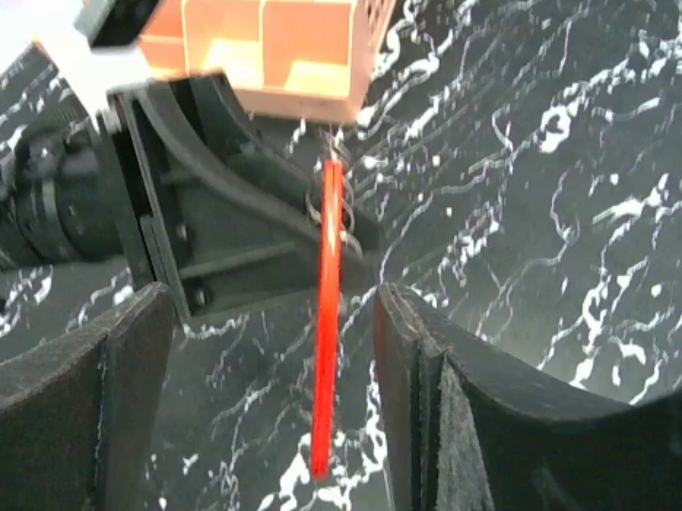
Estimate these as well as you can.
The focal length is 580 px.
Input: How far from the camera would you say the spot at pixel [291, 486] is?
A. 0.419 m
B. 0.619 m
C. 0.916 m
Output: A. 0.419 m
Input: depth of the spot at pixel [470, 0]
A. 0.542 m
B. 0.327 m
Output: A. 0.542 m
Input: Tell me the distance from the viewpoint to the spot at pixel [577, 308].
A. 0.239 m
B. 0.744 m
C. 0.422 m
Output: C. 0.422 m
